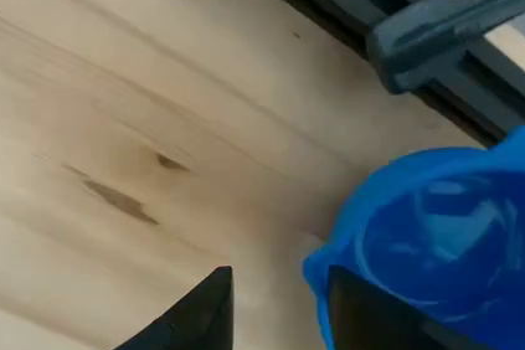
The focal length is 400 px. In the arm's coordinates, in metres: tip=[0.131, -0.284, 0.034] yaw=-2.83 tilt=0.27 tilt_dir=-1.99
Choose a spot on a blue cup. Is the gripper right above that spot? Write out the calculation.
Blue cup: pixel (493, 233)
Spot straight below the gripper: (253, 243)
Error right in the image ≈ 0.077 m
Error up in the image ≈ 0.008 m
Image right, in the arm's axes = (cos(yaw), sin(yaw)) = (cos(-2.83), sin(-2.83)) = (-0.952, -0.307)
Image up, in the arm's axes = (-sin(yaw), cos(yaw)) = (0.307, -0.952)
Move = error right × image right + error up × image up = 0.077 × (-0.952, -0.307) + 0.008 × (0.307, -0.952) = (-0.071, -0.031) m
Goal = tip + move = (0.131, -0.284) + (-0.071, -0.031) = (0.060, -0.315) m
Length of the move = √((-0.071)² + (-0.031)²) = 0.077 m
Lined up (within 0.02 m)? 0.077 ≥ 0.02, so no
